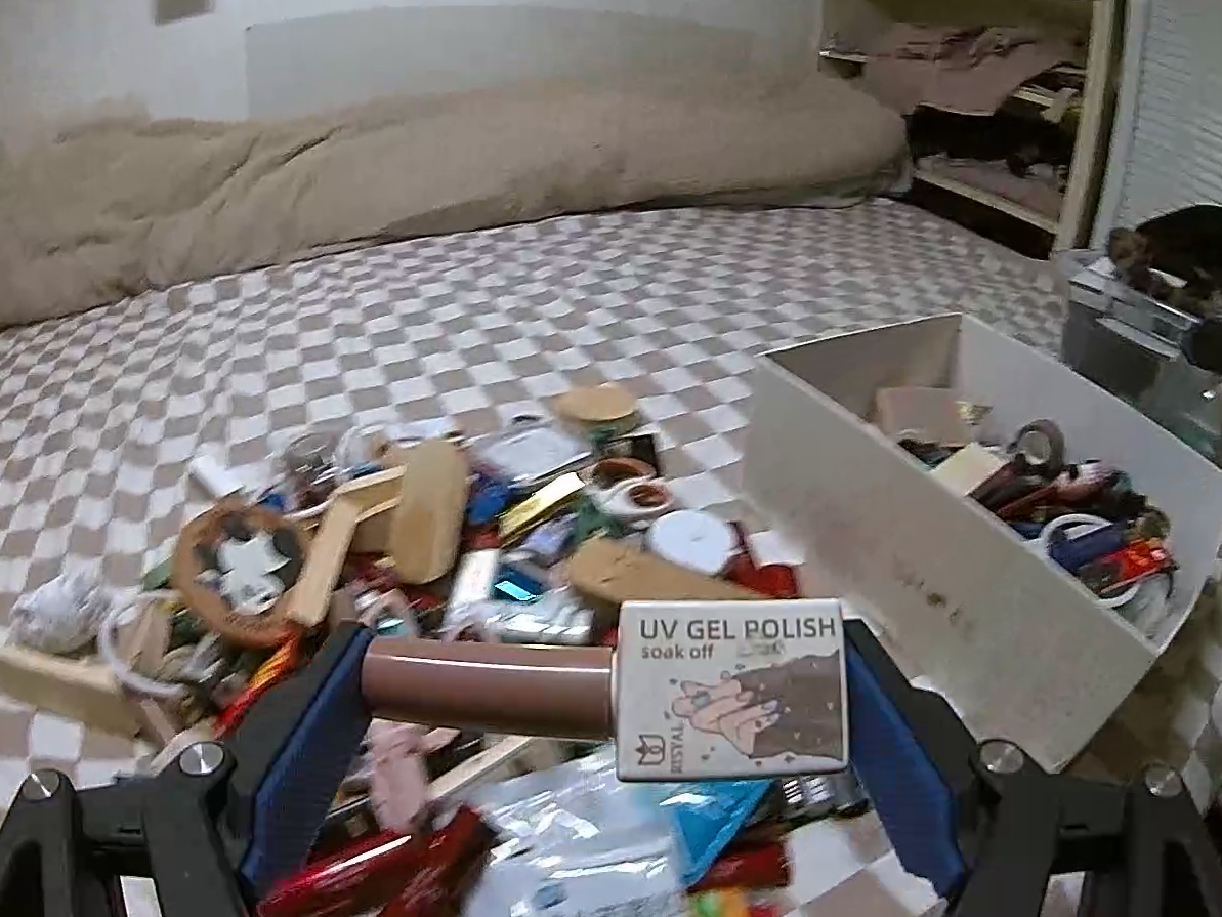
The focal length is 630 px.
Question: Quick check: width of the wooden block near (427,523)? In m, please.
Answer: 0.039 m

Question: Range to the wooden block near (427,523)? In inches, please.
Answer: 14.1 in

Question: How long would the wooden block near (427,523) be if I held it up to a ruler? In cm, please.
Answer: 8.7 cm

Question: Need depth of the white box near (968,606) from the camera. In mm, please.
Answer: 282 mm

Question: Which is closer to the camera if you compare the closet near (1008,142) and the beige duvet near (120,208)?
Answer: The beige duvet

